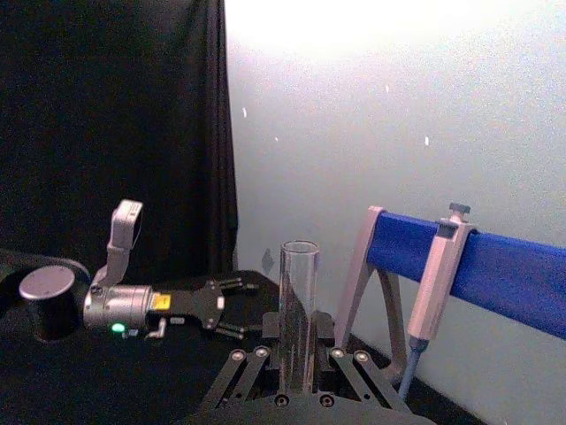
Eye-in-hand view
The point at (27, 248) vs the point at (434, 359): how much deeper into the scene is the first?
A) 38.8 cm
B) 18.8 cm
A) 38.8 cm
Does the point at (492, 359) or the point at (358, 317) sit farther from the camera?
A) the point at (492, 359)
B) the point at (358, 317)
B) the point at (358, 317)
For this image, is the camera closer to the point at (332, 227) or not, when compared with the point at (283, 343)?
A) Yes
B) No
B) No
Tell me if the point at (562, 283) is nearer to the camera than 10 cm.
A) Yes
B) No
B) No
